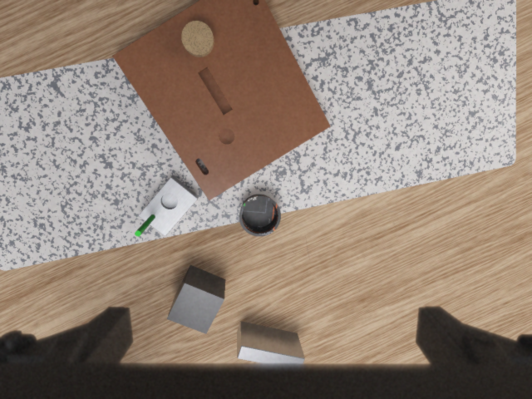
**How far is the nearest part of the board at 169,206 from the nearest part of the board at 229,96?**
about 0.010 m

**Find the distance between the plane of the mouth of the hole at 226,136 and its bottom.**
about 0.004 m

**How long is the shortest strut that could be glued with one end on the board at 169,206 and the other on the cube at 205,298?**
about 0.051 m

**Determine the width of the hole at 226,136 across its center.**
about 0.018 m

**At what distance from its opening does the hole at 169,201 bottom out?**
about 0.007 m

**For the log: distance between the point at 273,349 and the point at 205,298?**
about 0.111 m

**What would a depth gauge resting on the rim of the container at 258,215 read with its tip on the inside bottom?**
about 0.019 m

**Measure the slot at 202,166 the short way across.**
about 0.008 m

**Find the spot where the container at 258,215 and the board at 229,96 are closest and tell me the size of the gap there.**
about 0.023 m

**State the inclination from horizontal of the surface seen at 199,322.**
about 0°

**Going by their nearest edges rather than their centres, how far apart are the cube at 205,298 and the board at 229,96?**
about 0.092 m

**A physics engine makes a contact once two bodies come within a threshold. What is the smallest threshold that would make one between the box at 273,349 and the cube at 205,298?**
about 0.045 m

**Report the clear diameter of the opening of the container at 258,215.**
about 0.044 m

